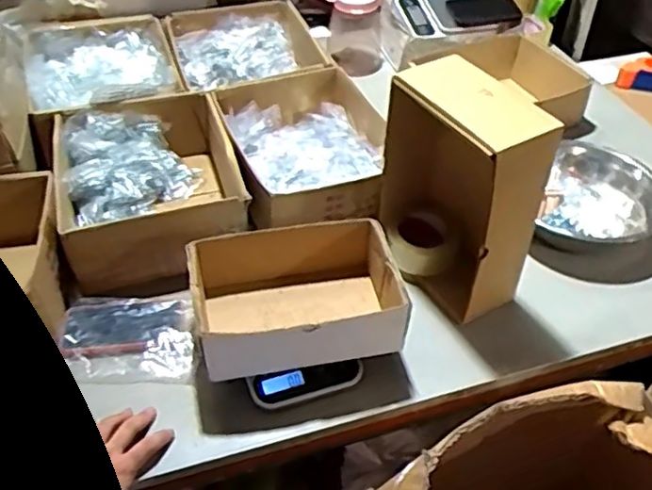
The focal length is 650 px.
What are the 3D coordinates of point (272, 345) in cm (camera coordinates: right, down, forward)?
(-6.4, 12.0, 77.5)

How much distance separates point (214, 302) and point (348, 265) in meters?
0.197

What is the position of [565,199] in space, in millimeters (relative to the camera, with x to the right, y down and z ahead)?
(392, -75, 1062)

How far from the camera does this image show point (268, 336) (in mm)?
761

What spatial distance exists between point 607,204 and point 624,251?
0.377 ft

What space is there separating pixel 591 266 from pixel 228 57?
0.896 metres

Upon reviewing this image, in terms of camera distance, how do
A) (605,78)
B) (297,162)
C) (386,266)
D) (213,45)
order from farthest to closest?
1. (605,78)
2. (213,45)
3. (297,162)
4. (386,266)

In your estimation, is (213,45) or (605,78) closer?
(213,45)

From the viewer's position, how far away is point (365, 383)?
0.844 m

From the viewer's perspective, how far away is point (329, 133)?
4.037 feet

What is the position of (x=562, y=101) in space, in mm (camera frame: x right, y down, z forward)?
(456, -276, 1248)

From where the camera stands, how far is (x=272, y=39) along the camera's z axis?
1467 millimetres

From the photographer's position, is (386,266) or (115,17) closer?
(386,266)

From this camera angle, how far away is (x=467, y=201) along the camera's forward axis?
98.6cm

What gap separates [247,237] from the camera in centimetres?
89.3

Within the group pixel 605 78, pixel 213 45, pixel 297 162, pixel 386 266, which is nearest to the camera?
pixel 386 266

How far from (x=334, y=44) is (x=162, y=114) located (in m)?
0.578

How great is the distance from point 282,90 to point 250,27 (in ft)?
1.130

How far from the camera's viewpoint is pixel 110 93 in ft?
3.944

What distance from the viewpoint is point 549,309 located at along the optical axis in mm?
952

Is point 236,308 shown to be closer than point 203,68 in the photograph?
Yes

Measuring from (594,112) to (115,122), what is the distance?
915mm

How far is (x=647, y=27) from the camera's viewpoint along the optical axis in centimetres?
188.2
